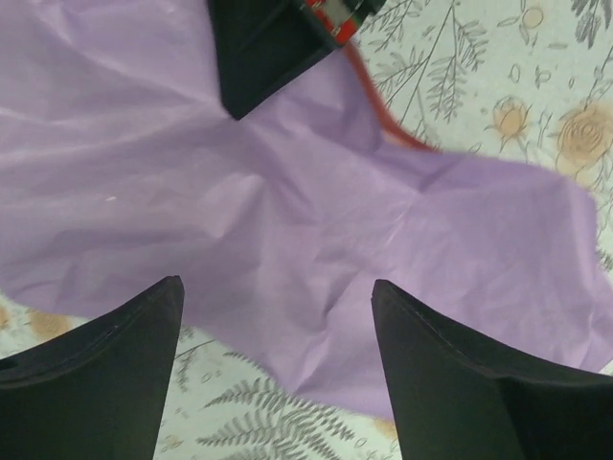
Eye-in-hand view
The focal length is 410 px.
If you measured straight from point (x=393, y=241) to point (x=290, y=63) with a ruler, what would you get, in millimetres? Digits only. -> 111
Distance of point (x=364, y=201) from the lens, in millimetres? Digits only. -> 229
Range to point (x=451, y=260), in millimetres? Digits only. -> 234
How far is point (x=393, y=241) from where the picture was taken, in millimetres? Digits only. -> 234
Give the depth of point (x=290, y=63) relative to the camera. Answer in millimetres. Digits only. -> 177
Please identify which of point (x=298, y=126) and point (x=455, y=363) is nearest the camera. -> point (x=455, y=363)
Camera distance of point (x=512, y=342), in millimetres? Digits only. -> 243
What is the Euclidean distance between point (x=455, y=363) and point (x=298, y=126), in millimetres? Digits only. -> 165
